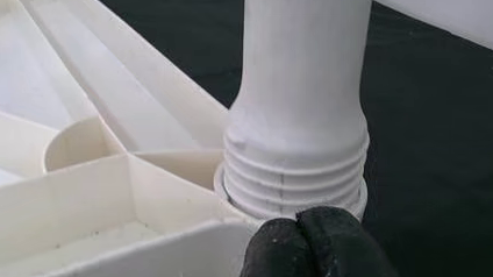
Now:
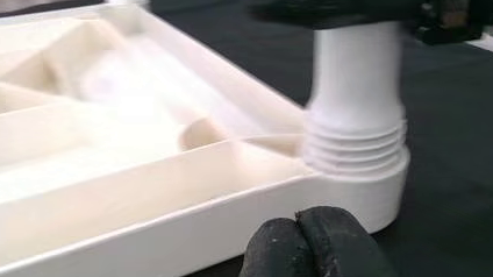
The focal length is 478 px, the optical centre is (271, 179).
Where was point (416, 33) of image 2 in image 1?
moved
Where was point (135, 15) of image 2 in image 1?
out of view
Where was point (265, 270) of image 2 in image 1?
on the gripper
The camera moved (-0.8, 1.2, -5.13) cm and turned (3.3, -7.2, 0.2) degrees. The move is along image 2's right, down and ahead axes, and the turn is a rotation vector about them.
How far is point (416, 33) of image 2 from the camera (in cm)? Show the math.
In image 1: it moved, so can't triangulate
Depth ≈ 20.5 cm
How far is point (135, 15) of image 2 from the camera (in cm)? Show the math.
In image 1: out of view, so can't triangulate
Depth ≈ 51.0 cm
